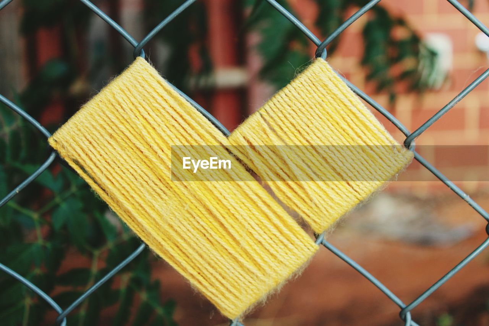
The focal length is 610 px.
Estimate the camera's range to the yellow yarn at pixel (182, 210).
The estimated depth of the yellow yarn at pixel (182, 210) from the camera is 24 centimetres.
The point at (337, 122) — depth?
As far as I can tell, the point at (337, 122) is 25 centimetres from the camera.
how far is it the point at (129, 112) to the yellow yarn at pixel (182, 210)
The distance of the point at (129, 112) from the yellow yarn at pixel (182, 210) is about 4 centimetres.
